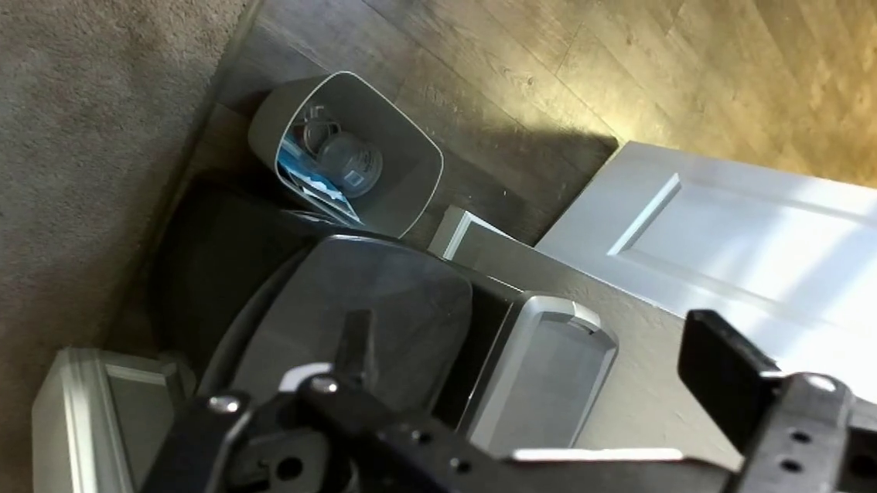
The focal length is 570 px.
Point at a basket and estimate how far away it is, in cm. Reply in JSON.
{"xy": [404, 166], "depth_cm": 102.9}
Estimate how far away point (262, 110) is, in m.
1.010
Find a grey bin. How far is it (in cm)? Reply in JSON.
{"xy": [555, 379], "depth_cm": 83.6}
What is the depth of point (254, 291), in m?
0.572
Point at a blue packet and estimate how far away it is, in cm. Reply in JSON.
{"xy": [311, 178], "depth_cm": 96.6}
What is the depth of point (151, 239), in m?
1.029
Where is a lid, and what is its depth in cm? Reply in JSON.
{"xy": [400, 286], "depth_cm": 65.3}
